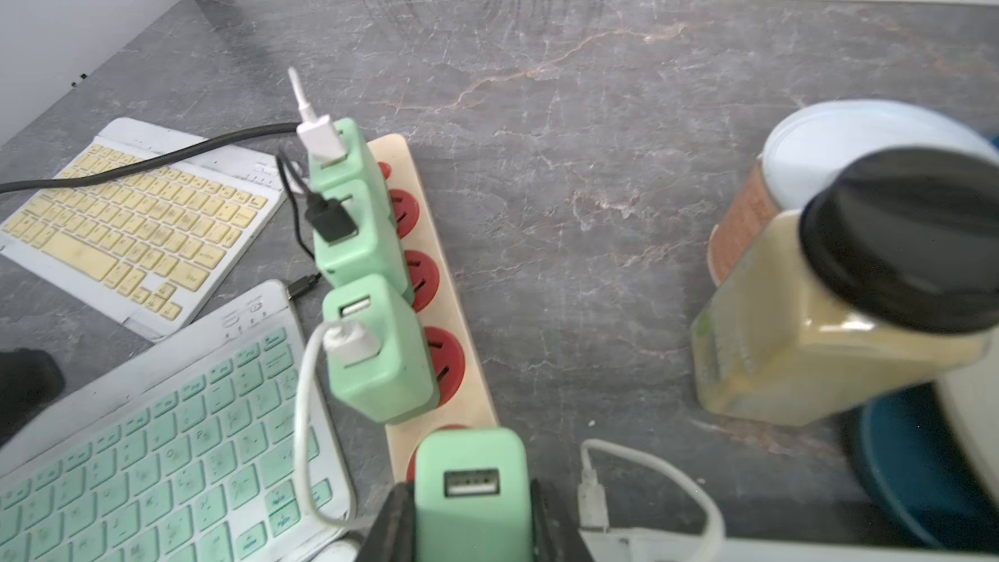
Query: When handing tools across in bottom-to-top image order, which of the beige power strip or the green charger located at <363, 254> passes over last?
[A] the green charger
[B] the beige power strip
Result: A
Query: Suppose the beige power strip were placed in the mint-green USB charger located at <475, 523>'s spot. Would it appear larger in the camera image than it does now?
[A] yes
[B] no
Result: A
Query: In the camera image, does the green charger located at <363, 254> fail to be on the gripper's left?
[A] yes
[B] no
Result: B
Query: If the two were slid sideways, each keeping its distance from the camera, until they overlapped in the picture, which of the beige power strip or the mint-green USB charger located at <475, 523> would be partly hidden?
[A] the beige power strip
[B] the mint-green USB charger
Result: A
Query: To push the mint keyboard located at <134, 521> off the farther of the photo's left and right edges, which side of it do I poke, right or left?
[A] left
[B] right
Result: A
